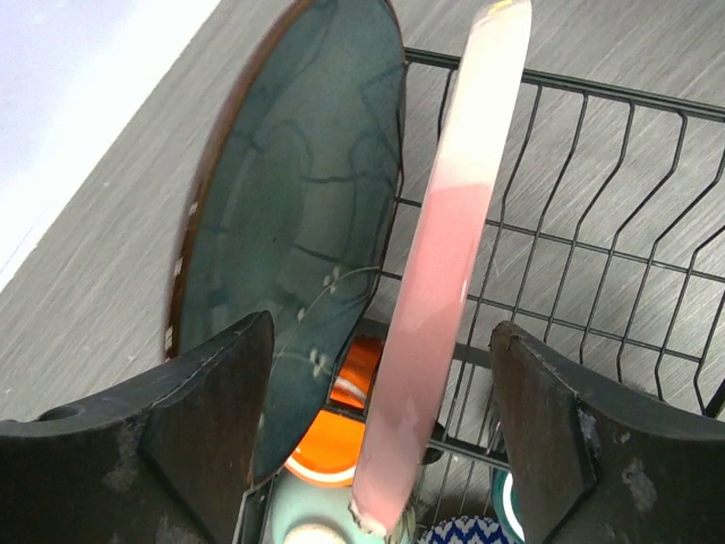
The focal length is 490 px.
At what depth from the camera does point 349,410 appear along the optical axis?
290mm

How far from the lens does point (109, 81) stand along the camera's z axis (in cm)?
43.4

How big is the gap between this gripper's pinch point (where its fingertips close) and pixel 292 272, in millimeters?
75

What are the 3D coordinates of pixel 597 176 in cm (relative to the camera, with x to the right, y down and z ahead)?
(17.5, -7.1, 35.3)

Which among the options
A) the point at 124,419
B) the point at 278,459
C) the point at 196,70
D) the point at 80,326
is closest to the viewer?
the point at 124,419

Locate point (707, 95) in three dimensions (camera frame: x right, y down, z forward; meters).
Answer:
(0.244, -0.125, 0.331)

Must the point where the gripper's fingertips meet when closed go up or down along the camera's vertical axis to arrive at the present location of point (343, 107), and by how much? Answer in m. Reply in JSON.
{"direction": "up", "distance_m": 0.086}

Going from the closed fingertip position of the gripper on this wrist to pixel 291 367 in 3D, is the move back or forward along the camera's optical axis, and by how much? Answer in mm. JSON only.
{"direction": "forward", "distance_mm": 85}

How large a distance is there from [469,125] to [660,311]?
29.9cm

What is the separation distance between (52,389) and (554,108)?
52.9 centimetres

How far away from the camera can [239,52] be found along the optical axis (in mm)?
420

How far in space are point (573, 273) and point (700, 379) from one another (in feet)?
0.393

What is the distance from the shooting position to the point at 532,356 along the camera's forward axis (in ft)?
0.354

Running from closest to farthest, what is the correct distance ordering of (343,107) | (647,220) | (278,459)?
(343,107) < (278,459) < (647,220)

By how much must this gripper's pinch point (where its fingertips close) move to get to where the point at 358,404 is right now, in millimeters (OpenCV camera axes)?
(-7, 63, 151)

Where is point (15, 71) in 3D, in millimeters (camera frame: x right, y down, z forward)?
(-253, -146, 369)

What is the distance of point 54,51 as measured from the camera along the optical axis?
37.8 cm

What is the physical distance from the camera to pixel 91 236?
1.550 feet

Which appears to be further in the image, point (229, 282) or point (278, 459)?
point (278, 459)

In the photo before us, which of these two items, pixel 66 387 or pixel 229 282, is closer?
pixel 229 282

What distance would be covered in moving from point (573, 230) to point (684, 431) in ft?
1.056

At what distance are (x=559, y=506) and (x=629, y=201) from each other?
321 millimetres

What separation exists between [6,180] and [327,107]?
0.383 m

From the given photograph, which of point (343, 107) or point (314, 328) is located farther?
point (314, 328)

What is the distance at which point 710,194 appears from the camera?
1.102 ft

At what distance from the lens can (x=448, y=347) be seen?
12.9 centimetres

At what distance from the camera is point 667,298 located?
0.347 meters
